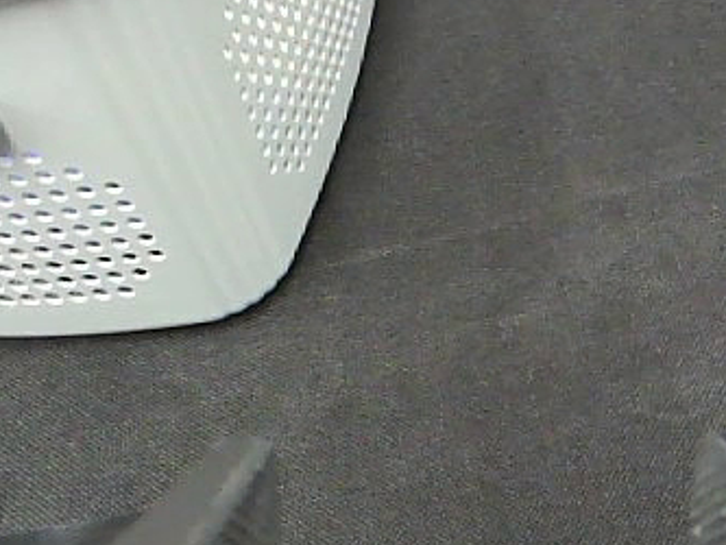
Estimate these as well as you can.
Which has the lower depth value, point (197,376) or point (519,524)? Reply in plain English. -> Closer: point (519,524)
How far from the camera would you say point (589,487) is? Reply in plain English. -> 38.3cm.
Estimate depth: point (722,134). Reply in plain English. -> Somewhere near 47.2cm.
Which one is closer to the lens, point (661,317) or point (373,160), in this image? Reply in plain English. -> Point (661,317) is closer to the camera.
Based on this photo, what's the distance between point (197,376) and point (722,134)? Reply in plain English. -> 25.3cm
Is point (554,452) less than 60cm away from where the picture was taken? -> yep
